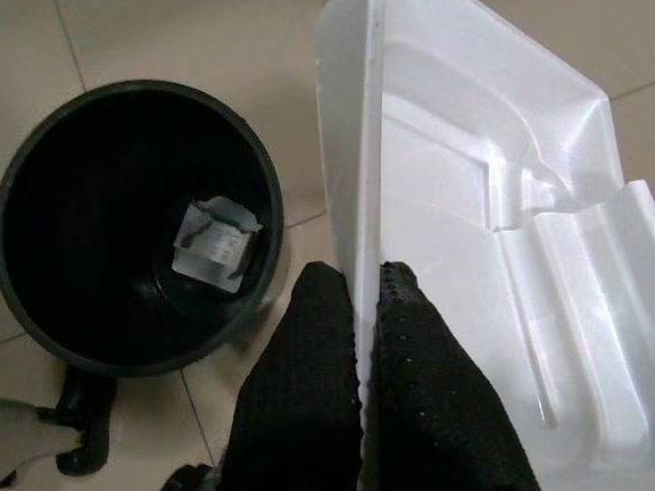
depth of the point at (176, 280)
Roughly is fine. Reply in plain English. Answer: The z-distance from the camera to the point at (176, 280) is 25 in.
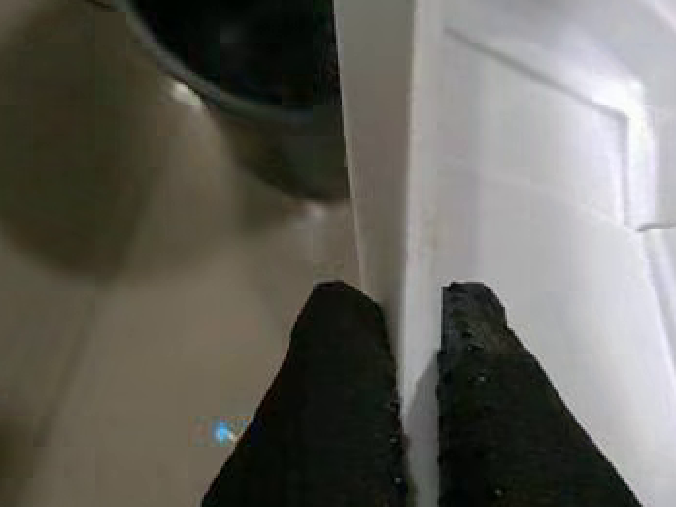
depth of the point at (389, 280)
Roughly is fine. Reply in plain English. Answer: The z-distance from the camera to the point at (389, 280) is 3 in.
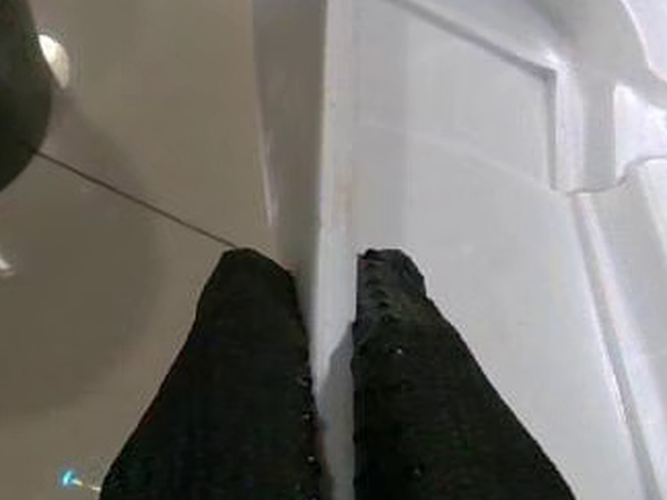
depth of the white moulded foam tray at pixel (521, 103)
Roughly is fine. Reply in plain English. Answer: The z-distance from the camera to the white moulded foam tray at pixel (521, 103) is 8 in.
